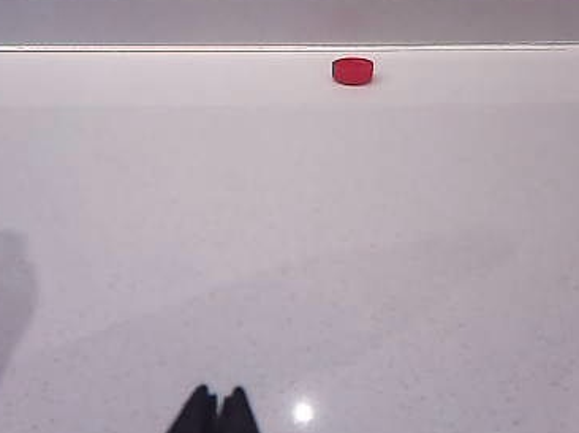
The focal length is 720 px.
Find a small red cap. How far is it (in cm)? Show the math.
Location: (353, 73)
Opposite edges: (333, 71), (374, 71)
Size in pixels = 374 − 333 = 41 px
Physical size ≈ 3.3 cm
Distance from the camera = focal length × physical size / size in pixels = 720 × 3.3 / 41 = 58.0 cm
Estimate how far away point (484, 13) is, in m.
0.64
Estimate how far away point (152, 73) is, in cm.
60.0
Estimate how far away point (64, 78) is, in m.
0.59
